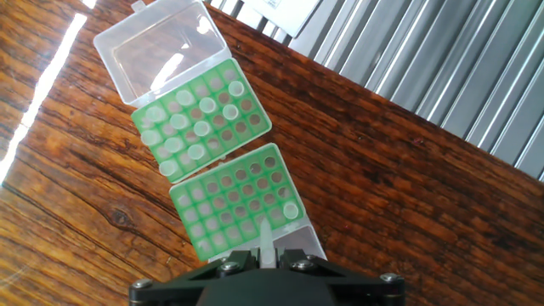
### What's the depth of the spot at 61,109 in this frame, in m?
0.535 metres.

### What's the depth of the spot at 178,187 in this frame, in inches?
15.8 inches.

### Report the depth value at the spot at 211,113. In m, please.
0.394 metres.

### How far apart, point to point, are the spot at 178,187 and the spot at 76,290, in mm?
284 millimetres.

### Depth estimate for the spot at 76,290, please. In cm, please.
55.0 centimetres.

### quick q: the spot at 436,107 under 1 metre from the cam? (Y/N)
Y.

